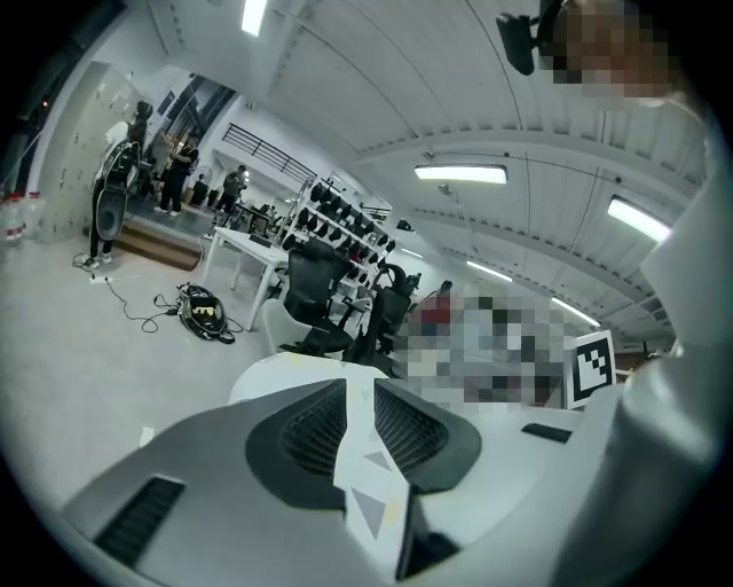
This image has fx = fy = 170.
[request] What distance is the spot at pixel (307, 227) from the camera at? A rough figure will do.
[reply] Measured from the camera, the spot at pixel (307, 227) is 2.4 m away.
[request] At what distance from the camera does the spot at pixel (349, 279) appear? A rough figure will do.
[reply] The spot at pixel (349, 279) is at a depth of 3.4 m.
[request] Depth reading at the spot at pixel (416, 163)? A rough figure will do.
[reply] The spot at pixel (416, 163) has a depth from the camera of 2.3 m.
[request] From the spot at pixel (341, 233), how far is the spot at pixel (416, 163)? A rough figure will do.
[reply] A straight line from the spot at pixel (341, 233) to the spot at pixel (416, 163) would be 1.7 m long.
